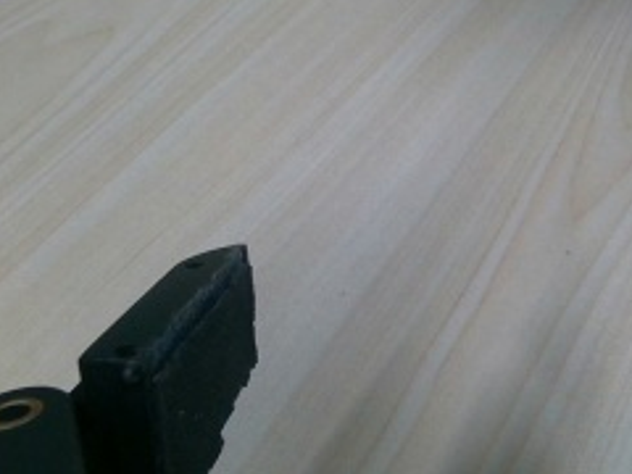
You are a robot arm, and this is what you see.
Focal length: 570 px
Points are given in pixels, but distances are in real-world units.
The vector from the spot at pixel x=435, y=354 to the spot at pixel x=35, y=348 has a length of 3.9 inches.
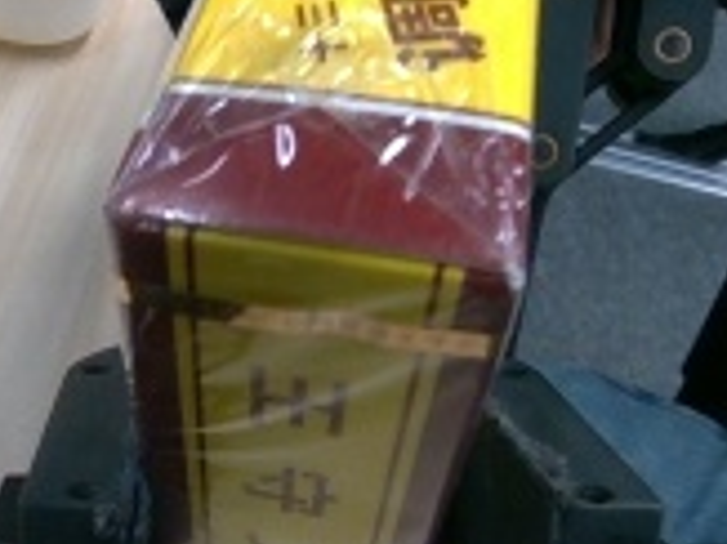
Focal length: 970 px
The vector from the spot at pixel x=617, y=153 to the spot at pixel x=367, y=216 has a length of 59.4 inches.
